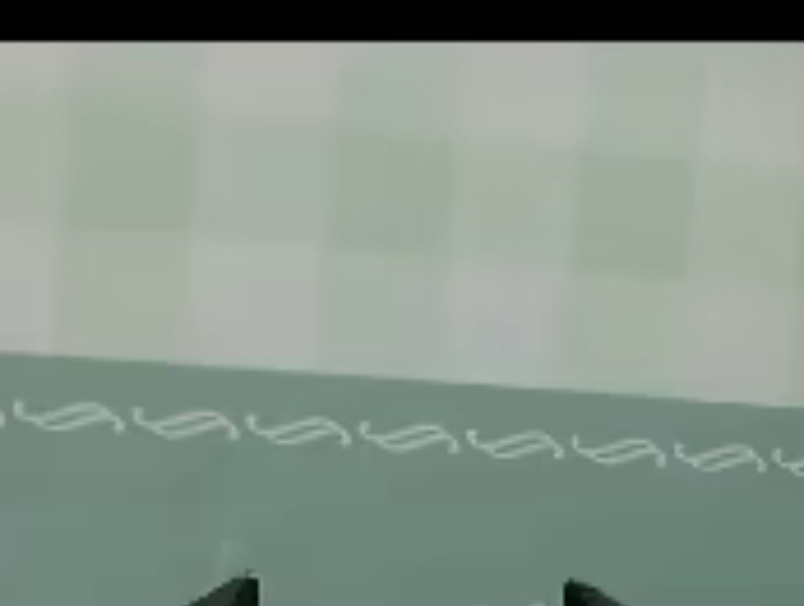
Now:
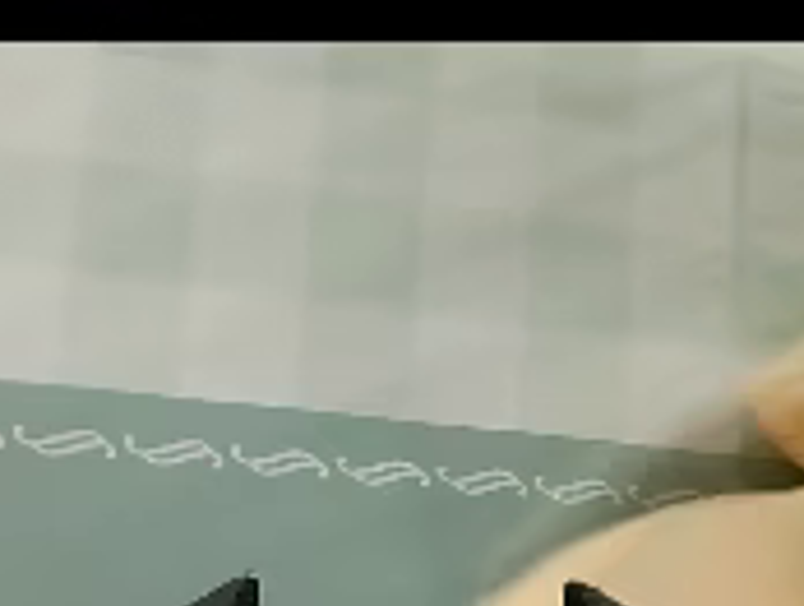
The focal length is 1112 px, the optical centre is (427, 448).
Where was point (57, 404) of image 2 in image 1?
[59, 376]
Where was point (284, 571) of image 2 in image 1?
[303, 546]
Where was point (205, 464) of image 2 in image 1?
[220, 436]
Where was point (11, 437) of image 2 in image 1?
[11, 413]
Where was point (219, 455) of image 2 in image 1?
[234, 426]
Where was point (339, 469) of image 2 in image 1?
[362, 436]
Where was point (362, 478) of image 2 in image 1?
[387, 445]
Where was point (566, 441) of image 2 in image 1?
[606, 398]
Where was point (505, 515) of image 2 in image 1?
[539, 480]
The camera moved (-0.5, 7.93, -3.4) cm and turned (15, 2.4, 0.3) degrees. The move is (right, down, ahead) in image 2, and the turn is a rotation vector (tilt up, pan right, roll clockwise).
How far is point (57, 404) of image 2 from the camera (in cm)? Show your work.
Same point in image 1: (59, 376)
Lens distortion: small
Corrected for the turn = (59, 376) rotated by (-15, -2.4, -0.3) degrees = (0, 673)
Shift in y = 673 - 404 = 269 px
Pixels from centre = 673 - 448 = 225 px
Depth = (focal length * move down - pixels from centre * move ahead) / shift = (1112 * 7.93 - 225 * (-3.4)) / 269 = (8818.16 - (-765)) / 269 = 9583.16 / 269 = 35.6 cm
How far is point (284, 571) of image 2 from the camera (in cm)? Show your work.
Same point in image 1: (303, 546)
Lens distortion: small
Corrected for the turn = (303, 546) rotated by (-15, -2.4, -0.3) degrees = (248, 856)
Shift in y = 856 - 571 = 285 px
Pixels from centre = 856 - 448 = 408 px
Depth = (focal length * move down - pixels from centre * move ahead) / shift = (1112 * 7.93 - 408 * (-3.4)) / 285 = (8818.16 - (-1387.2)) / 285 = 10205.36 / 285 = 35.8 cm
